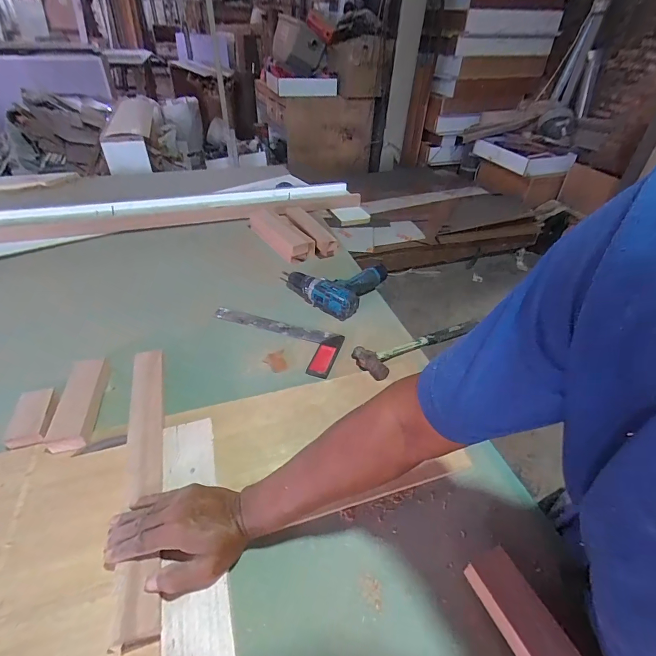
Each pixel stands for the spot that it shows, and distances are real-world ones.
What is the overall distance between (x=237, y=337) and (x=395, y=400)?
49.5cm

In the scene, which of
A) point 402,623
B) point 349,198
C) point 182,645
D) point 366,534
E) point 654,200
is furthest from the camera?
point 349,198

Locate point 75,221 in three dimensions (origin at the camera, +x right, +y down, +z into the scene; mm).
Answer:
(-805, -338, 1177)

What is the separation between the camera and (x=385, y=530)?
493 mm

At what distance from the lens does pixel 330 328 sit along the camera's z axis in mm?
841

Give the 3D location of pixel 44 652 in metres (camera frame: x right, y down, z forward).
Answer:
(-0.294, 0.337, 0.383)

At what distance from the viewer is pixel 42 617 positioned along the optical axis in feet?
1.326

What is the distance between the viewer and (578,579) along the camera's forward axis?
44.3 cm

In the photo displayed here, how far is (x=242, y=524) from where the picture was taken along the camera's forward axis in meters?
0.432

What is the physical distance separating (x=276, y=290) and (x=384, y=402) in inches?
25.17

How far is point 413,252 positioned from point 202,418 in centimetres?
226.9

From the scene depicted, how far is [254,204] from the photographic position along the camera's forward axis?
1.257 metres

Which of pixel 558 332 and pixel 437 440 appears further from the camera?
pixel 437 440

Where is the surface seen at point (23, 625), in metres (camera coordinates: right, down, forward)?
(-0.328, 0.321, 0.398)

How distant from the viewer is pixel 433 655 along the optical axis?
39.6 centimetres

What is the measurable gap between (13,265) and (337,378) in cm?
88.2

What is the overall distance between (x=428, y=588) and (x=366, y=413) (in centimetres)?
25.3

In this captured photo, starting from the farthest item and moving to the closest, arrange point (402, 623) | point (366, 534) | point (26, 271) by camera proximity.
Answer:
point (26, 271), point (366, 534), point (402, 623)

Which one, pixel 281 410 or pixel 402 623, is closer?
pixel 402 623

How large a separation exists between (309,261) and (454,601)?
0.824 m

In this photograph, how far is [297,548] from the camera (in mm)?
467

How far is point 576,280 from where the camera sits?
21.9 cm

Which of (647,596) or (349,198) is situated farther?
(349,198)
